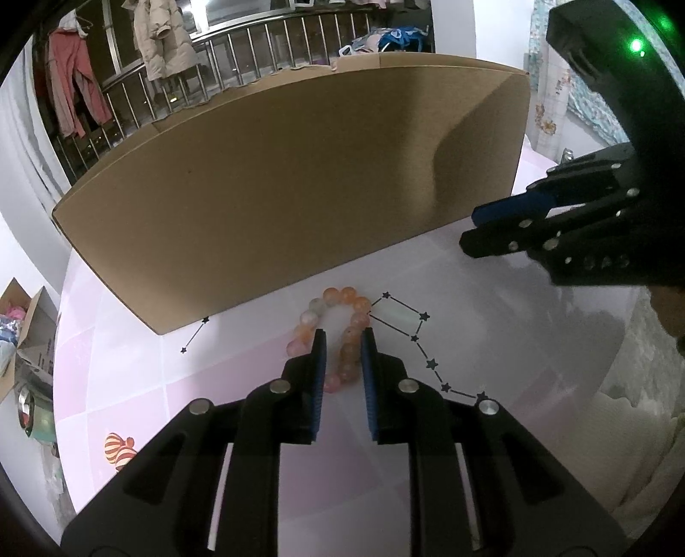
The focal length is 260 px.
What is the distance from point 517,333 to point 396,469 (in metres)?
0.094

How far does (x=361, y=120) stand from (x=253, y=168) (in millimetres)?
53

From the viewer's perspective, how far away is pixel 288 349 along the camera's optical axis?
133mm

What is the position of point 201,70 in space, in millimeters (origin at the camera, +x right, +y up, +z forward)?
(-1105, 1545, 1332)

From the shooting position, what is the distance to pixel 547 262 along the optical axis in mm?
90

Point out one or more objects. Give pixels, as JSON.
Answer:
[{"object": "red-and-white striped motif", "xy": [120, 452]}, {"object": "peach round-bead bracelet", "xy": [338, 299]}]

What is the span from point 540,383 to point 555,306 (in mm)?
53

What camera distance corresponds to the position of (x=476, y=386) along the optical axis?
10.6 cm

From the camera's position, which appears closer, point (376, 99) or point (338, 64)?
point (376, 99)

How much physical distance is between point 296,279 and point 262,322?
3.4 centimetres

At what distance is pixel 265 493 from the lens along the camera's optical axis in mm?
38

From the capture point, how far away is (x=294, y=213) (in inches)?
5.02

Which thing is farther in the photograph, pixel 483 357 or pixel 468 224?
pixel 468 224

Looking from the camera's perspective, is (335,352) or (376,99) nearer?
(376,99)

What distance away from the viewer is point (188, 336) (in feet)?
0.486

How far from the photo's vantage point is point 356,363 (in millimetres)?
124

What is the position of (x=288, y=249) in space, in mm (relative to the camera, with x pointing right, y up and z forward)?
(-31, 13, 143)

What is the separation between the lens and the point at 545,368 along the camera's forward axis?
10.2 cm
